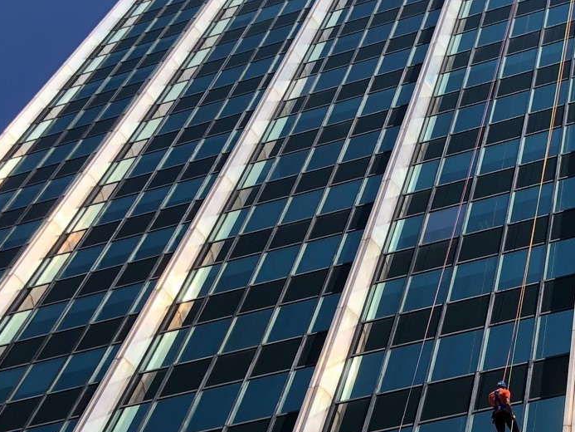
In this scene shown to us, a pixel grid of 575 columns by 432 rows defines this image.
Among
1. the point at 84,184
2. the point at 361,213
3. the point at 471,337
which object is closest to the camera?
the point at 471,337

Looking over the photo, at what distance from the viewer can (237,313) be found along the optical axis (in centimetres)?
4007

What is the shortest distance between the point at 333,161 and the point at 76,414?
14594 mm

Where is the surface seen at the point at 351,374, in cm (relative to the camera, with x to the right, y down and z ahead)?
(187, 458, 3464)

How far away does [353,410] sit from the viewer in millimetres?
33159

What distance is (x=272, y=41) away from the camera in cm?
6107

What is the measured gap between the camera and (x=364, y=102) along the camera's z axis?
5083cm

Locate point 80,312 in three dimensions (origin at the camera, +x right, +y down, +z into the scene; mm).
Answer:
(-7363, 3450, 44287)

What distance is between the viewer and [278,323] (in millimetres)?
38403

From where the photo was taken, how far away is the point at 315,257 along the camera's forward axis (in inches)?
1621

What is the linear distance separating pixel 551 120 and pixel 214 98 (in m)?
19.8

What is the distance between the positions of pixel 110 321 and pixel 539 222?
1546 centimetres

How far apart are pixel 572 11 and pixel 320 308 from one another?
20.4 metres

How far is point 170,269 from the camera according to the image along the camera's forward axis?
4283 centimetres

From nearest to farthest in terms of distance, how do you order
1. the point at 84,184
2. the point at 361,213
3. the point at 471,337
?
the point at 471,337, the point at 361,213, the point at 84,184

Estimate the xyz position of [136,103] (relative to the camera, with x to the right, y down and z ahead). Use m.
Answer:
(-7.28, -5.51, 59.17)

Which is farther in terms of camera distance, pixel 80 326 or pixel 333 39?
pixel 333 39

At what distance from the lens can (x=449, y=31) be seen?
53.4 metres

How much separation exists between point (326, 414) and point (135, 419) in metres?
6.88

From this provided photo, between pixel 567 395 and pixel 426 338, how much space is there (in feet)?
20.7

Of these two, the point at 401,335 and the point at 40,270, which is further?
the point at 40,270

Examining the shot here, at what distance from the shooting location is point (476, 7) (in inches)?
2174
